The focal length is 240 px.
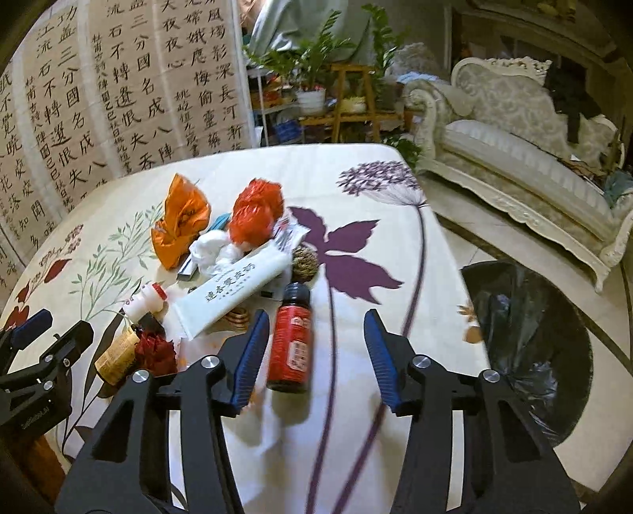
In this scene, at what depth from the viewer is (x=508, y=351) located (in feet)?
0.85

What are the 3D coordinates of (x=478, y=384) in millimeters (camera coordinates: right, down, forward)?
(54, 43, 61)

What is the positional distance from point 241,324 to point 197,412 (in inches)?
4.24

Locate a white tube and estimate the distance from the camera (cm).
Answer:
(234,290), 15.6 cm

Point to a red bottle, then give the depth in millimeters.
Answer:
(292,342), 135 millimeters

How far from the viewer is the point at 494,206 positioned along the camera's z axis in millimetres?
1211

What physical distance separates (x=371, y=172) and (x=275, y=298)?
0.23m

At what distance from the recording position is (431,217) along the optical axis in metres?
0.24

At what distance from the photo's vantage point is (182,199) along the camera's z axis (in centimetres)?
21.1

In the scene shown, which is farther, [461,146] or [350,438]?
[461,146]

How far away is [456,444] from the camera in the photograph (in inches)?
3.69

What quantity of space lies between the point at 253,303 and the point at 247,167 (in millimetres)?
267

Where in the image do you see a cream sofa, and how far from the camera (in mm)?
(514,157), 945 mm

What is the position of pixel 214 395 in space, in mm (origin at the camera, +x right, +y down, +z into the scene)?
(-33, 45, 64)

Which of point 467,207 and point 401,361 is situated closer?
point 401,361

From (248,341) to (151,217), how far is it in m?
0.30

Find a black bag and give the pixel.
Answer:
[530, 339]

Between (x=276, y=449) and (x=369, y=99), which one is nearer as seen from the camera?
(x=276, y=449)

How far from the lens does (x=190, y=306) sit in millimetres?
152

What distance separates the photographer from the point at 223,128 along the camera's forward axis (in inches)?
36.38

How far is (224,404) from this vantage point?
0.205ft
